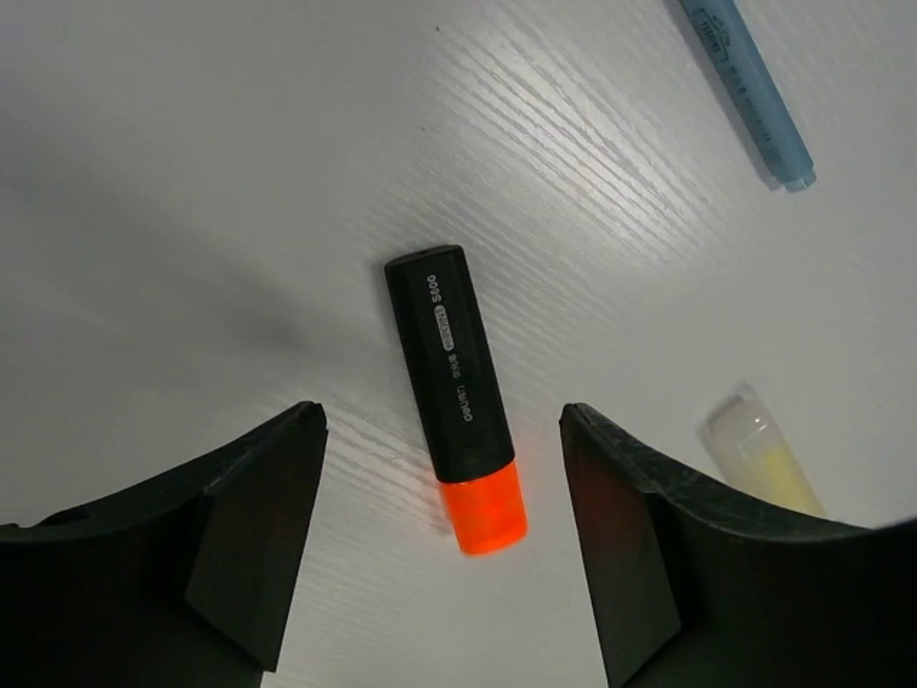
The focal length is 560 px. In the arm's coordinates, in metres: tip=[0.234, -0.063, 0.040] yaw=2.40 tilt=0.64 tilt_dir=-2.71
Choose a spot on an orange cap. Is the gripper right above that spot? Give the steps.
Orange cap: pixel (485, 508)
Where the gripper would land: (425, 388)
Offset right in the picture: about 0.019 m
Offset up in the picture: about -0.044 m
Picture right, in the arm's axes = (cos(yaw), sin(yaw)) = (cos(2.40), sin(2.40)) = (-0.737, 0.675)
Picture up, in the arm's axes = (-sin(yaw), cos(yaw)) = (-0.675, -0.737)
Move = offset right * picture right + offset up * picture up = 0.019 * (-0.737, 0.675) + (-0.044) * (-0.675, -0.737) = (0.016, 0.045) m
New position = tip + move = (0.234, -0.063) + (0.016, 0.045) = (0.250, -0.018) m
Distance to move = sqrt(0.016^2 + 0.045^2) = 0.048 m
Lined up (within 0.02 m)? 0.048 >= 0.02, so no
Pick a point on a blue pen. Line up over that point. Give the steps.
Blue pen: pixel (718, 22)
Where the gripper would land: (425, 388)
Offset right in the picture: about 0.089 m
Offset up in the picture: about 0.102 m
Picture right, in the arm's axes = (cos(yaw), sin(yaw)) = (cos(2.40), sin(2.40)) = (-0.737, 0.675)
Picture up, in the arm's axes = (-sin(yaw), cos(yaw)) = (-0.675, -0.737)
Move = offset right * picture right + offset up * picture up = 0.089 * (-0.737, 0.675) + 0.102 * (-0.675, -0.737) = (-0.134, -0.015) m
New position = tip + move = (0.234, -0.063) + (-0.134, -0.015) = (0.100, -0.078) m
Distance to move = sqrt((-0.134)^2 + (-0.015)^2) = 0.135 m
Already lined up (within 0.02 m)? 0.135 >= 0.02, so no
